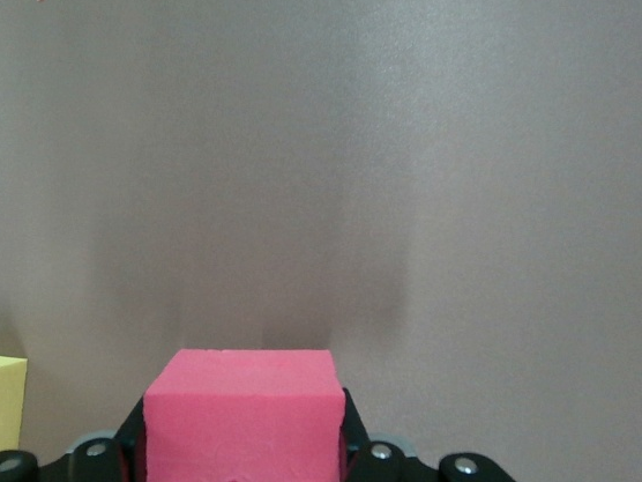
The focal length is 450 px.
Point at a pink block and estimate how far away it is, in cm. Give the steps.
Position in the image: (243, 423)
Edge pixels: (147, 438), (338, 440)
Size in the image = sqrt((338 - 147)**2 + (440 - 438)**2) = 191 px
Actual size ~ 5.6 cm
Depth = focal length * actual size / size in the image = 450 * 5.6 / 191 = 13.2 cm
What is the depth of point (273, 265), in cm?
20.7
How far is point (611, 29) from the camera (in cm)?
19.7
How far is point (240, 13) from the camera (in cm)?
21.7
